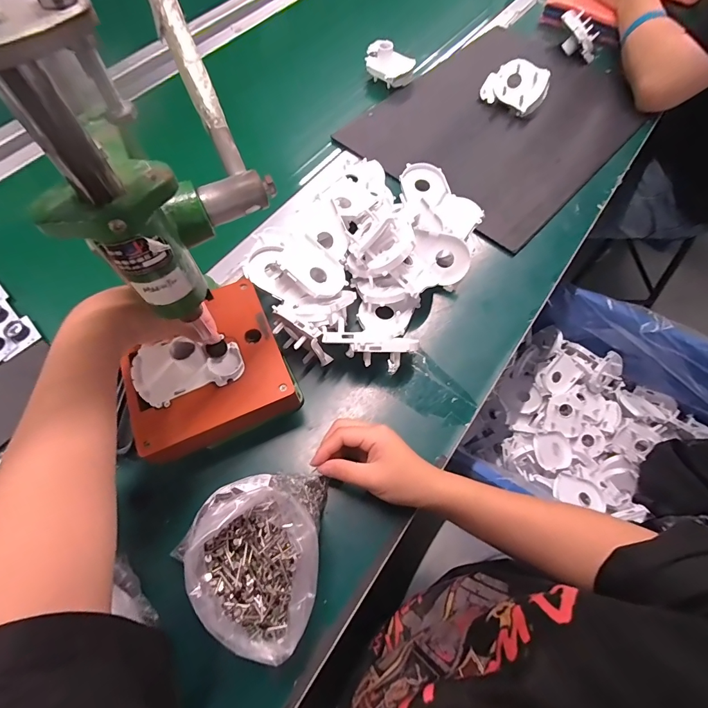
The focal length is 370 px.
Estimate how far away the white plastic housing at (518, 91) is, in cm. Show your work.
Opposite edges: (488, 75), (545, 98)
Physical size ≈ 10.5 cm
Size in the image = √((545 − 488)² + (98 − 75)²) = 61 px
Depth = focal length × physical size ÷ size in the image = 370 × 10.5 ÷ 61 = 63.7 cm
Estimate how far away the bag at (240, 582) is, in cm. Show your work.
Opposite edges: (261, 473), (261, 664)
Physical size ≈ 15.8 cm
Size in the image = 664 − 473 = 191 px
Depth = focal length × physical size ÷ size in the image = 370 × 15.8 ÷ 191 = 30.6 cm
